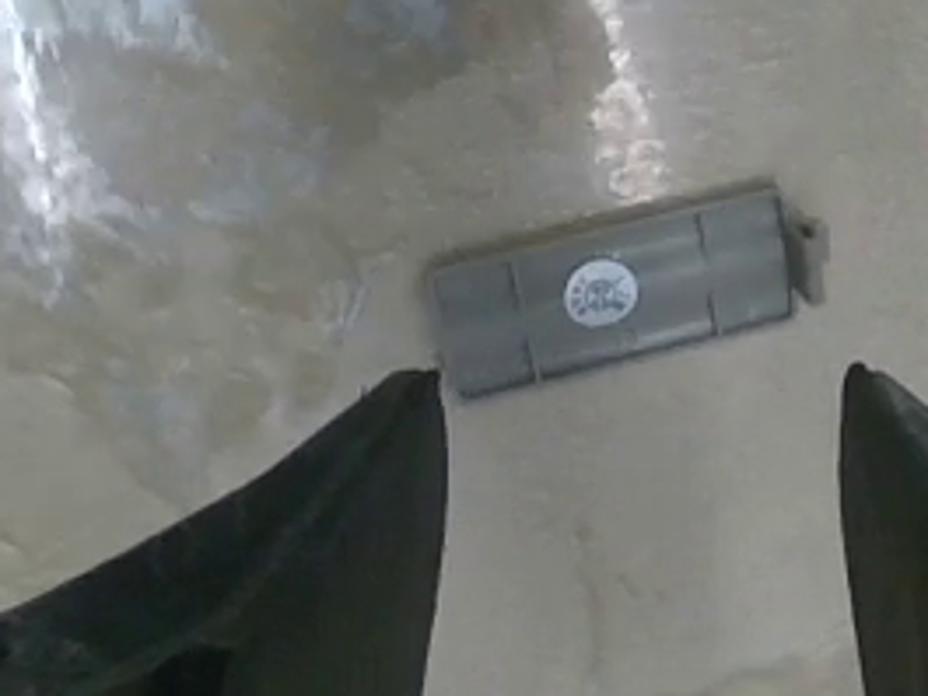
Based on the photo, the length of the battery is estimated at 6.1 cm.
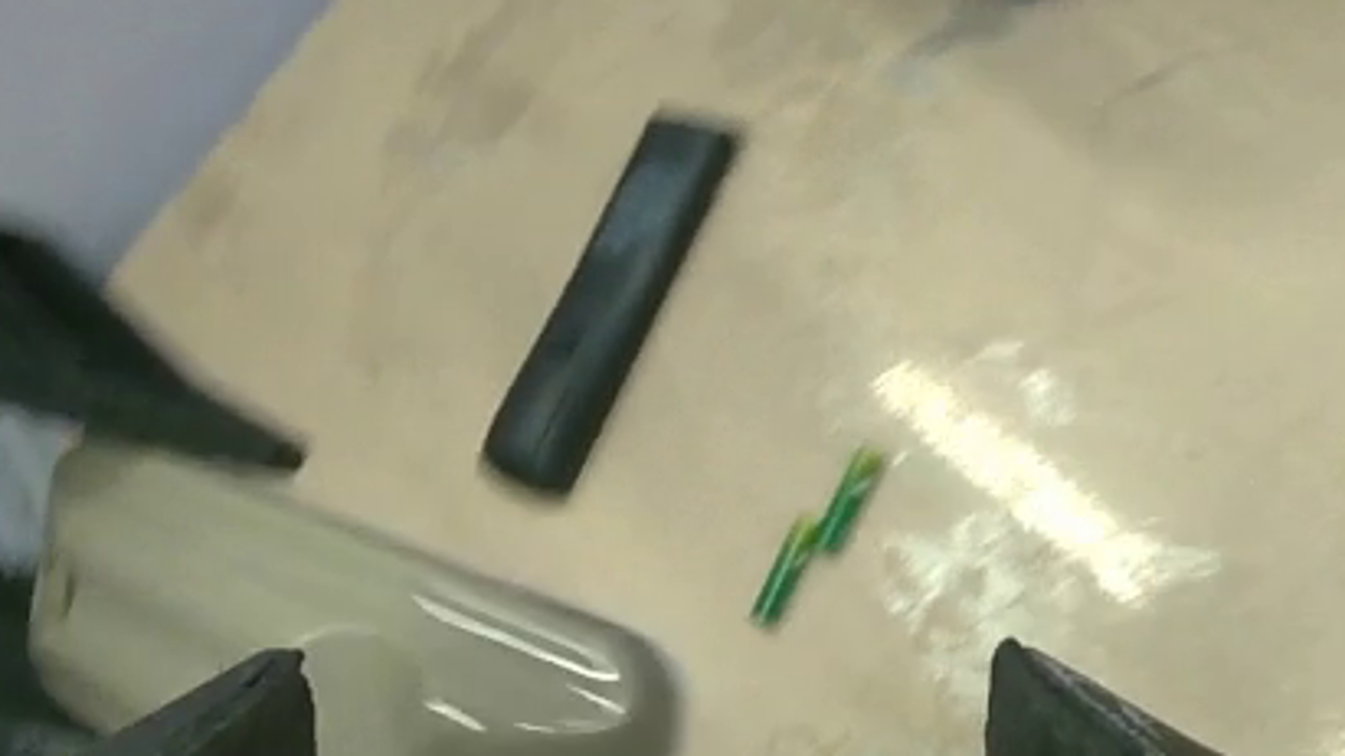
Based on the photo, the length of the long black remote is estimated at 17.5 cm.
